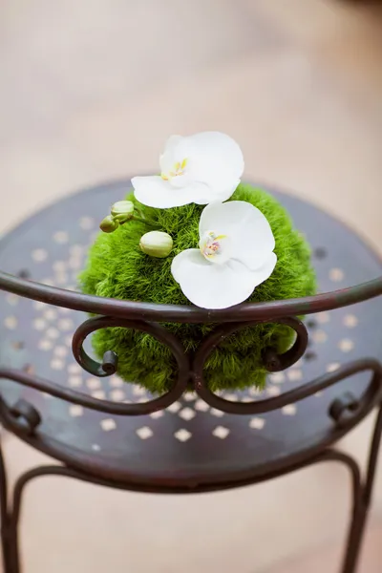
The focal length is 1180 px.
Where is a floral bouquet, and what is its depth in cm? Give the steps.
Location: (197, 262)
Edge pixels: (166, 390), (208, 132)
Size in the image = √((208 − 166)² + (390 − 132)²) = 261 px
Actual size ≈ 21.9 cm
Depth = focal length × actual size / size in the image = 1180 × 21.9 / 261 = 99.0 cm
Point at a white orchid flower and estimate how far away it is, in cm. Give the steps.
Location: (193, 172)
Edge pixels: (136, 196), (241, 151)
Size in the image = √((241 − 136)² + (196 − 151)²) = 114 px
Actual size ≈ 9.7 cm
Depth = focal length × actual size / size in the image = 1180 × 9.7 / 114 = 100.4 cm
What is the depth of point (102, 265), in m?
1.02
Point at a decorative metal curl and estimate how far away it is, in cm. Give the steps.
Location: (113, 357)
Edge pixels: (75, 330), (187, 383)
Size in the image = √((187 − 75)² + (383 − 330)²) = 124 px
Actual size ≈ 10.1 cm
Depth = focal length × actual size / size in the image = 1180 × 10.1 / 124 = 96.1 cm
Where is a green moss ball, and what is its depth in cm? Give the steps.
Location: (160, 286)
Edge pixels: (86, 292), (315, 281)
Size in the image = √((315 − 86)² + (292 − 281)²) = 229 px
Actual size ≈ 19.6 cm
Depth = focal length × actual size / size in the image = 1180 × 19.6 / 229 = 101.0 cm
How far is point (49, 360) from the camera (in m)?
1.20
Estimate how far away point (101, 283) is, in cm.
100.8
